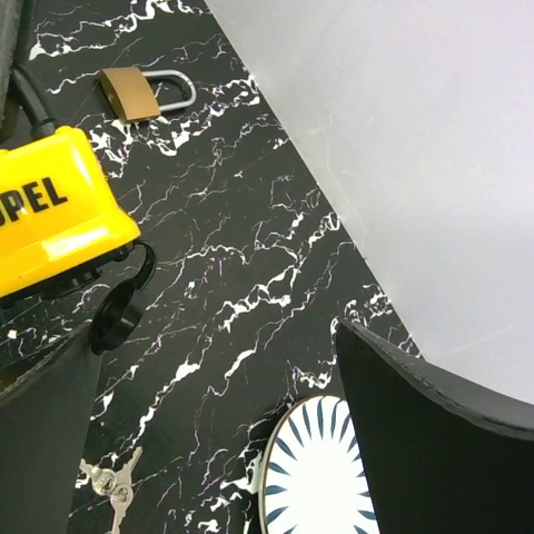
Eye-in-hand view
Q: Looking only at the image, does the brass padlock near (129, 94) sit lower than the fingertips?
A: No.
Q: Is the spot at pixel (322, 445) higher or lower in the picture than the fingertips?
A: In the picture, the spot at pixel (322, 445) appears lower than the fingertips.
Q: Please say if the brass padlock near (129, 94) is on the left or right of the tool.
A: The answer is left.
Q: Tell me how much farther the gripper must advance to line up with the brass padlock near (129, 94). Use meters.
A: Something like 0.335 m.
